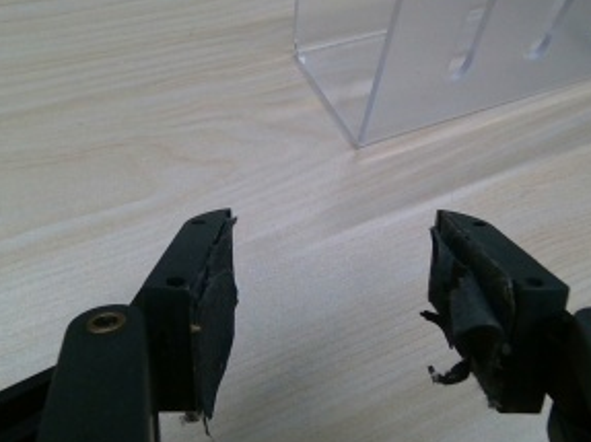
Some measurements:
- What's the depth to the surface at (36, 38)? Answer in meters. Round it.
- The depth is 0.21 meters.
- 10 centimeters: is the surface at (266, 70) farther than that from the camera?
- Yes.
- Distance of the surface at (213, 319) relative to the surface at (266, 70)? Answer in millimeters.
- Close to 154 millimeters.
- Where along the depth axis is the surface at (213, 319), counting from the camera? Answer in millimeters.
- I'd say 81 millimeters.
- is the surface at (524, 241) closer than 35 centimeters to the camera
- Yes.
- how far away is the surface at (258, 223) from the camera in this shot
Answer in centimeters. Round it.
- Maybe 16 centimeters.
